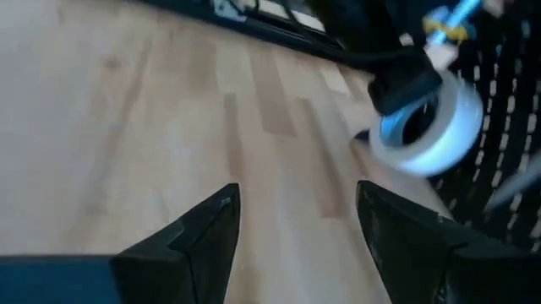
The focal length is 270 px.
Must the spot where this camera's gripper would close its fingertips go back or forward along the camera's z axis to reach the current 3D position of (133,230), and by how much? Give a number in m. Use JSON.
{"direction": "forward", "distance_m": 0.081}

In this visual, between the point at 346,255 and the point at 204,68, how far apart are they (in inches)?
10.51

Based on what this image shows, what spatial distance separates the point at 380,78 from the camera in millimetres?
254

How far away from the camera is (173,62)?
33.0 cm

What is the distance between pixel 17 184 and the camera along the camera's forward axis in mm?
181

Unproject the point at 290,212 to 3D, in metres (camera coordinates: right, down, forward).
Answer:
(0.018, 0.055, 0.251)

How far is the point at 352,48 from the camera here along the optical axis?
26.7 centimetres

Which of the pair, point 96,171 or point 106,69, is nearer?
point 96,171

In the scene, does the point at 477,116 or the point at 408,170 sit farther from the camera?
the point at 408,170

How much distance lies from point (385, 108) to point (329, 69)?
10.52 inches

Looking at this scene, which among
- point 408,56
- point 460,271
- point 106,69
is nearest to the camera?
point 460,271

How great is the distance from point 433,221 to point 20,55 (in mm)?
342

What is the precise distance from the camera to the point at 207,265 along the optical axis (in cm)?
6.8

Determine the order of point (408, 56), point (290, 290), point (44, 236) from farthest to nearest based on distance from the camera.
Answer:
point (408, 56), point (290, 290), point (44, 236)

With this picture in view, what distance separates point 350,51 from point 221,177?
176mm

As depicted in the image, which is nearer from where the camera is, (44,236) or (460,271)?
(460,271)

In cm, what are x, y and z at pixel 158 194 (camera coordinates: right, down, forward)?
(-8.7, 3.4, 21.4)

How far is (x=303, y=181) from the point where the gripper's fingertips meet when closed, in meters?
0.18

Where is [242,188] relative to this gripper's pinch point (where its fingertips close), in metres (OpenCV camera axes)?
(-0.036, 0.015, 0.139)

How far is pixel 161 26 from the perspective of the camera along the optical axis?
14.54 inches

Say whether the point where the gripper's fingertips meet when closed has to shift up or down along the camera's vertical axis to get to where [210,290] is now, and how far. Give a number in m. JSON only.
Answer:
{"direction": "down", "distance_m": 0.018}

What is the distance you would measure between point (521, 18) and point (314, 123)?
0.22 m

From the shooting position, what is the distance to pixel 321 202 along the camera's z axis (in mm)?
275

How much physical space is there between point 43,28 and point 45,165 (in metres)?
0.18

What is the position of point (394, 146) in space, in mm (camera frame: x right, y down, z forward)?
(149, -6, 330)

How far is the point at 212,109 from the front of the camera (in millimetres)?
302

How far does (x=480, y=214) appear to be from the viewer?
271mm
